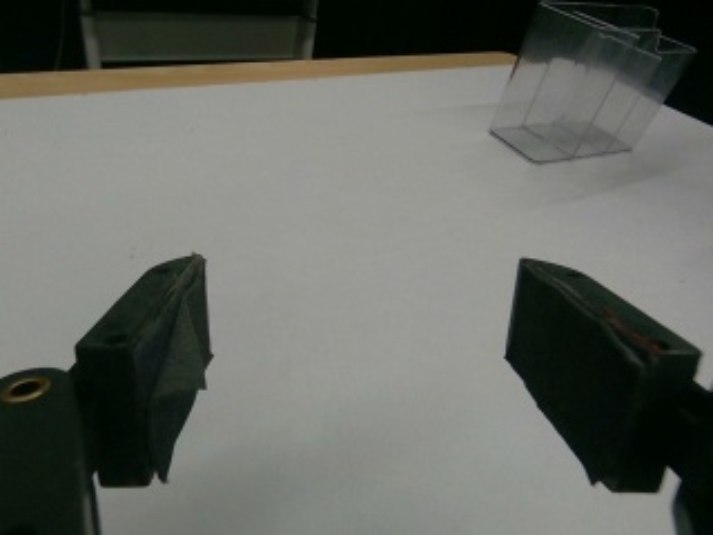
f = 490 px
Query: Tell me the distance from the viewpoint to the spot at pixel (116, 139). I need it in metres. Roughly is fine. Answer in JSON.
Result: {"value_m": 0.30}
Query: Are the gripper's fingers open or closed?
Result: Open
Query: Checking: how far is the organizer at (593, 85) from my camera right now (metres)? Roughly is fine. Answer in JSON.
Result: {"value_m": 0.36}
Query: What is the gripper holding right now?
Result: Nothing
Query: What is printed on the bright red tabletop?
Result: The tabletop isn't red; it is a plain white or light grey surface with nothing printed on it.
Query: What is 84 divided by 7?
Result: 84 divided by 7 is 12.
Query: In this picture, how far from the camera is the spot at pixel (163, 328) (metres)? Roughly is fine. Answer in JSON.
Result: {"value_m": 0.07}
